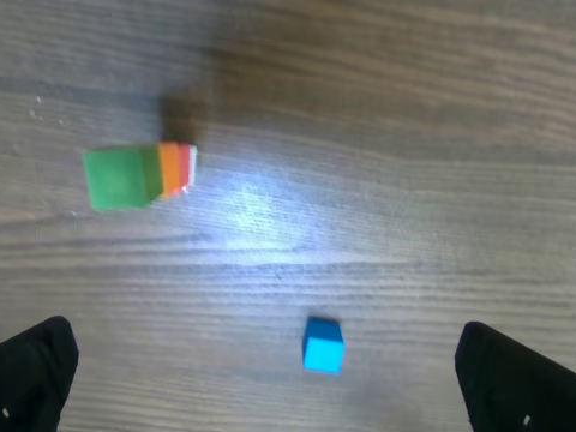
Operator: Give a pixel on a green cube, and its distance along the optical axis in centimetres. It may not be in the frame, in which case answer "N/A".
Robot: (120, 178), 16.4 cm
